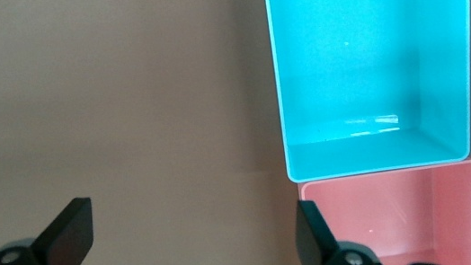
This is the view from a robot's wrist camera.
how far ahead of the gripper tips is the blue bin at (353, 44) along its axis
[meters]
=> 0.367
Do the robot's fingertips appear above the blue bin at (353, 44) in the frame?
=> no
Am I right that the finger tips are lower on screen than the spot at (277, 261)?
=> no
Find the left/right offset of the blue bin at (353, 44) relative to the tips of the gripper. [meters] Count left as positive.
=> -0.214
